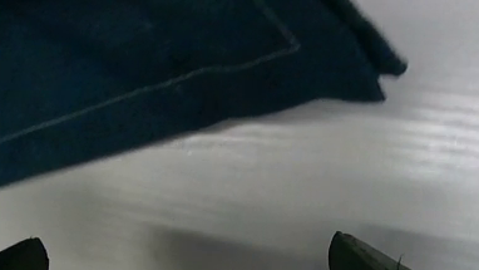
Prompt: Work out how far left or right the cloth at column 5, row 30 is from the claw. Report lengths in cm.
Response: 7.5 centimeters to the left

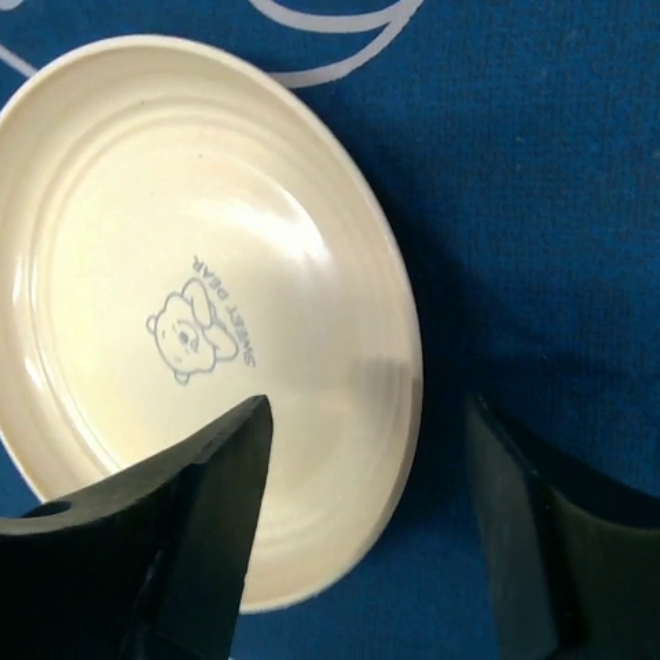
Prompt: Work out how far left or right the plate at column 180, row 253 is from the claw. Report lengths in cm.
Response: 7.0 centimeters to the left

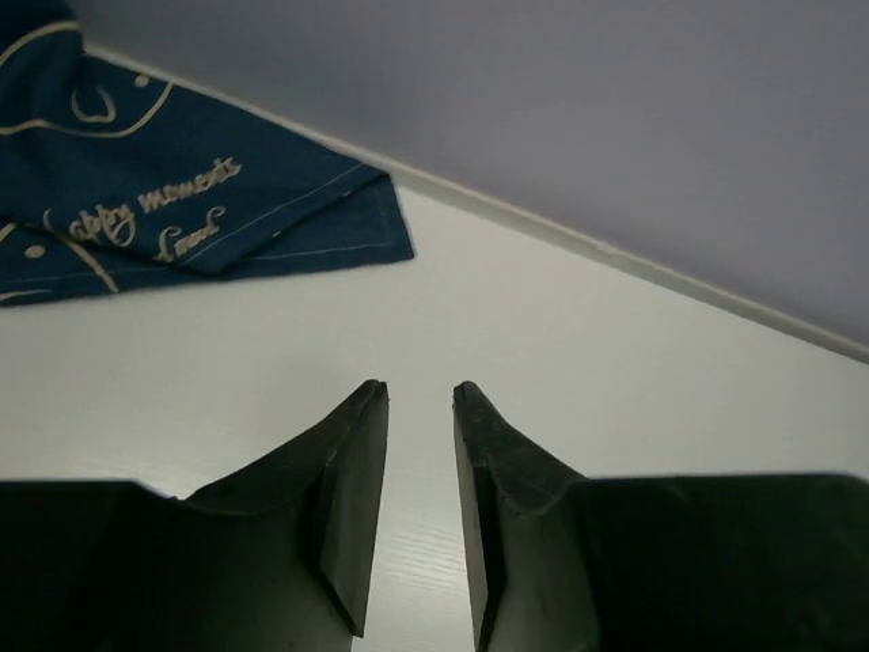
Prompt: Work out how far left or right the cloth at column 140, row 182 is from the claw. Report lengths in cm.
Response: 22.6 centimeters to the left

